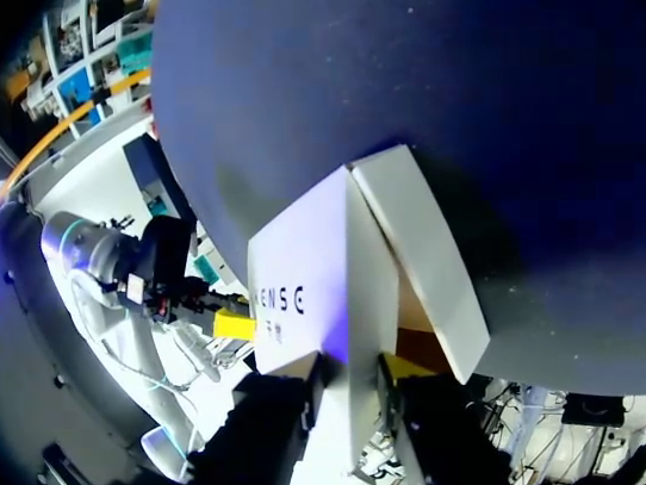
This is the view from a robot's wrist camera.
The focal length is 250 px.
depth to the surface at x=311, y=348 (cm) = 12.3
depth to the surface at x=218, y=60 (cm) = 18.5
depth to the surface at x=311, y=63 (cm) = 12.3
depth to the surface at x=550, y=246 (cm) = 7.9
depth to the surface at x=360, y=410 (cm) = 9.7
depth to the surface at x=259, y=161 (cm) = 23.5
